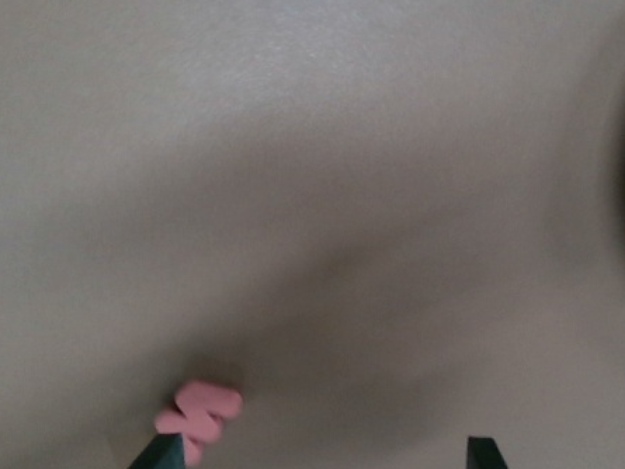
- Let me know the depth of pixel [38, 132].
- 0.211 meters
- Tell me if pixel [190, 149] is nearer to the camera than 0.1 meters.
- no
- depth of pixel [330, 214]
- 0.218 meters
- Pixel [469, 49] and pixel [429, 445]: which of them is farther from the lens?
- pixel [429, 445]
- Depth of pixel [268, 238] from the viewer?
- 0.220 meters
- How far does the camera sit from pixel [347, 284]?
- 0.224 meters
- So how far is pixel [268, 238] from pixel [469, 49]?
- 0.107 meters
